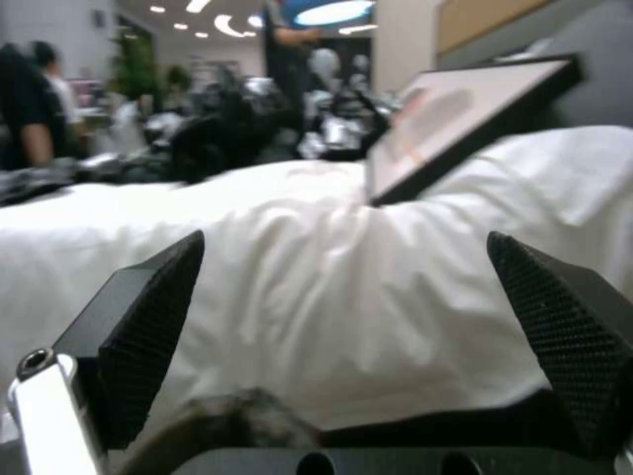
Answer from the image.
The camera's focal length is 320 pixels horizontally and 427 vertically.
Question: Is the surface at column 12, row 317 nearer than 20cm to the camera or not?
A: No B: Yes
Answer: A

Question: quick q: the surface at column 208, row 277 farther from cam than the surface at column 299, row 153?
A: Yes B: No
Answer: B

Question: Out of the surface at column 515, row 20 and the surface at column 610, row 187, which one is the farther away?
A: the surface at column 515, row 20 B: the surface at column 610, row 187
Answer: A

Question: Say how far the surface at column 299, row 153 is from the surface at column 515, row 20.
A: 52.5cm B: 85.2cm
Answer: B

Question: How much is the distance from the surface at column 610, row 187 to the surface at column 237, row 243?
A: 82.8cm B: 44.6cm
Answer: B

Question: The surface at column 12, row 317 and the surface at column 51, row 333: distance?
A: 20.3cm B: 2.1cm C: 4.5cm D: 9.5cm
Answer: C

